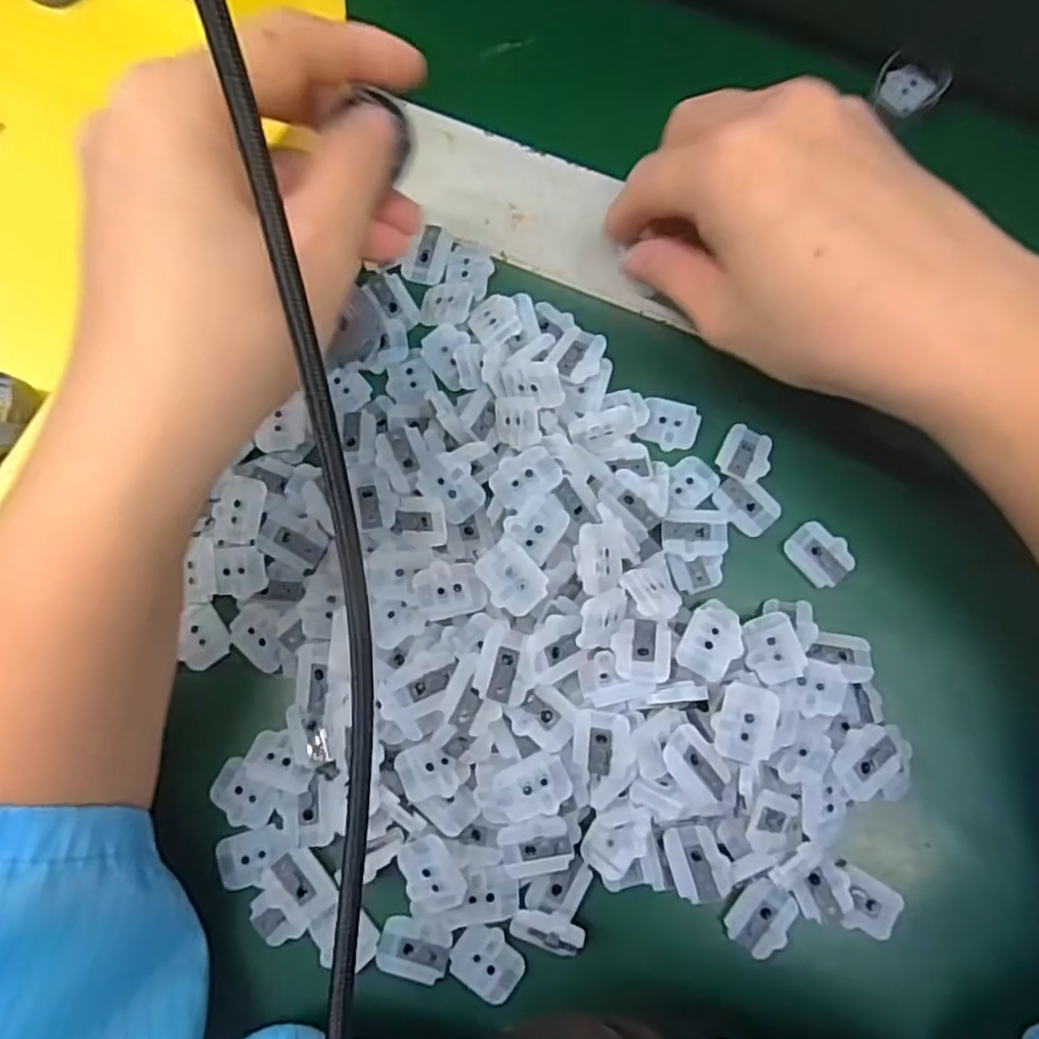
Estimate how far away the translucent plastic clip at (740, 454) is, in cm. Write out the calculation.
Edge pixels: (721, 445), (770, 468)
True size: about 1.9 cm
Size in pixels = sqrt((770 - 721)^2 + (468 - 445)^2) = 54 px
Focal length: about 710 px
Depth = focal length * true size / size in pixels = 710 * 1.9 / 54 = 25.0 cm
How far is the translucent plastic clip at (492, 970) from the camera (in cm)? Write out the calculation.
Edge pixels: (458, 938), (519, 982)
True size: about 2.3 cm
Size in pixels = sqrt((519 - 458)^2 + (982 - 938)^2) = 75 px
Depth = focal length * true size / size in pixels = 710 * 2.3 / 75 = 21.8 cm
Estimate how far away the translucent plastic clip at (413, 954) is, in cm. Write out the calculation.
Edge pixels: (377, 943), (449, 958)
True size: about 2.2 cm
Size in pixels = sqrt((449 - 377)^2 + (958 - 943)^2) = 74 px
Depth = focal length * true size / size in pixels = 710 * 2.2 / 74 = 21.1 cm
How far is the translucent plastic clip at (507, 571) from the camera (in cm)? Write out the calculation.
Edge pixels: (486, 551), (535, 607)
True size: about 2.2 cm
Size in pixels = sqrt((535 - 486)^2 + (607 - 551)^2) = 74 px
Depth = focal length * true size / size in pixels = 710 * 2.2 / 74 = 21.1 cm
